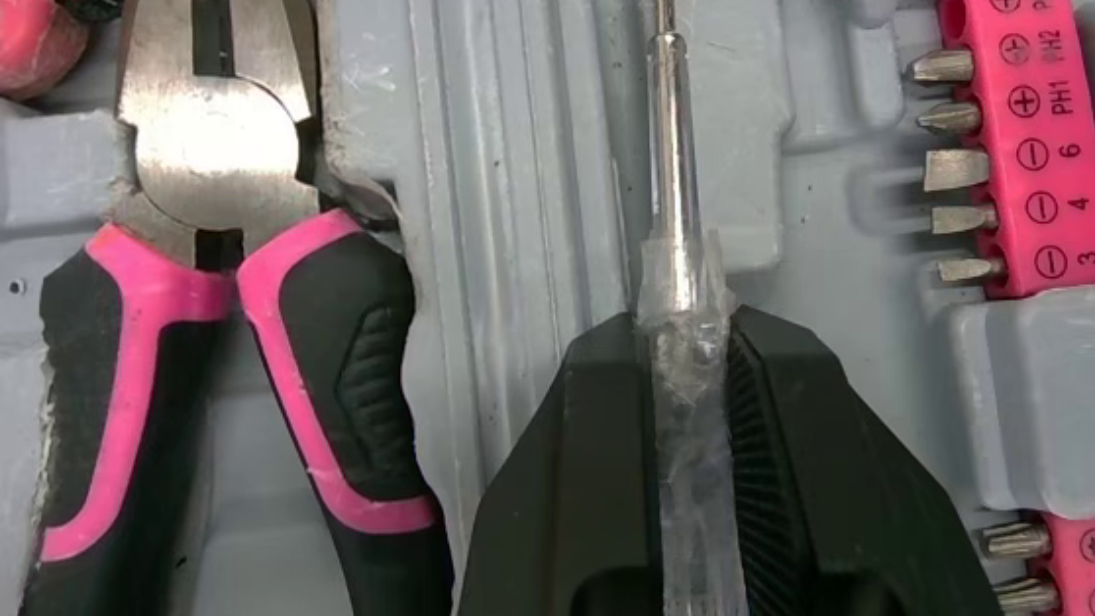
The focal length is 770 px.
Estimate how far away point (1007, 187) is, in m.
0.106
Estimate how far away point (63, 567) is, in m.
0.094
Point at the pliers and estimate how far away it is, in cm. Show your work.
Pixel: (220, 53)
Edges: (43, 288), (410, 320)
Span in pixels = √((410 - 43)² + (320 - 288)²) = 368 px
True span ≈ 4.7 cm
Depth = focal length × true span / span in pixels = 770 × 4.7 / 368 = 9.8 cm
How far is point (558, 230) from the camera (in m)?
0.104
